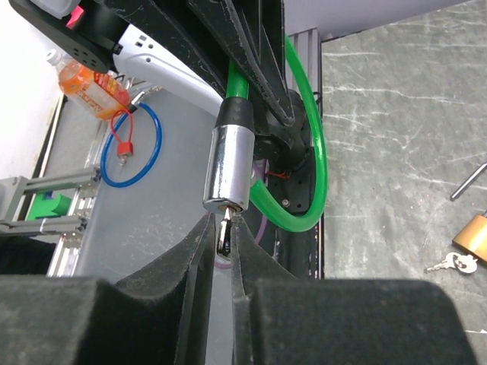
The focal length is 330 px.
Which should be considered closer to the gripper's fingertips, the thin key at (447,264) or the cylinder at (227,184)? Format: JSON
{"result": "cylinder"}
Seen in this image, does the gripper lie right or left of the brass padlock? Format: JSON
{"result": "left"}
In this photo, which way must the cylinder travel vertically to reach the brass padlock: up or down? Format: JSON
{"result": "down"}
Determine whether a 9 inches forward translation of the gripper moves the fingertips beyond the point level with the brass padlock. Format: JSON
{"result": true}
